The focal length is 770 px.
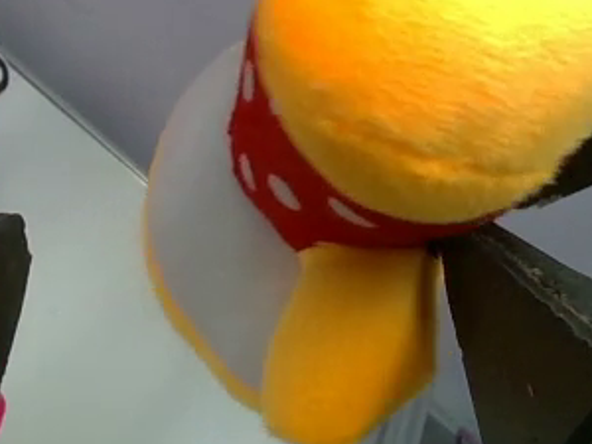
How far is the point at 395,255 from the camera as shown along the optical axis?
0.14 meters

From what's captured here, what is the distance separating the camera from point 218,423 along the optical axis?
0.69 m

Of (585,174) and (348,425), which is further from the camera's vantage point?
(585,174)

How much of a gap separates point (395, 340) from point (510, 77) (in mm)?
71

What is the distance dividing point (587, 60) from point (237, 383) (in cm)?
10.8

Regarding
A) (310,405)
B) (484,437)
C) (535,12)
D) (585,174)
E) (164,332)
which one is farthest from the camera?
(164,332)

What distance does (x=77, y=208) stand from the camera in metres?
0.73

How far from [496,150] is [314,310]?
0.216 ft

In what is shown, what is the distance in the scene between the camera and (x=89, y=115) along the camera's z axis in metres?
0.84

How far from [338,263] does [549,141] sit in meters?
0.06

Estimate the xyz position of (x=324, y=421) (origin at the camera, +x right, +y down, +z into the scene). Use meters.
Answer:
(0.005, 0.037, 0.149)

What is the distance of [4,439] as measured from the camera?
1.852 feet

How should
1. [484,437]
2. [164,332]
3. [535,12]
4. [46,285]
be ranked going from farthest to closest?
[164,332], [46,285], [484,437], [535,12]

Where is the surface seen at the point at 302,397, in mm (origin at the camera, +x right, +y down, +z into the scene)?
(1, 33, 150)

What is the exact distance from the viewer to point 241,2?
2.371 feet

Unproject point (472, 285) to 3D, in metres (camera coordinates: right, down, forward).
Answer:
(0.029, 0.010, 0.129)

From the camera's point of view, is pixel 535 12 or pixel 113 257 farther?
pixel 113 257

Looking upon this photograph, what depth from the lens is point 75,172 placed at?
0.75m

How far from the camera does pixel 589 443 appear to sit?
3.39 inches

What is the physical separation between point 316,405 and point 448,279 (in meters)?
0.03

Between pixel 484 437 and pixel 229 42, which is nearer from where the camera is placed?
pixel 484 437

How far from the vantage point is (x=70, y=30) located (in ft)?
2.61

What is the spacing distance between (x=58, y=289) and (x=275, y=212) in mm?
555
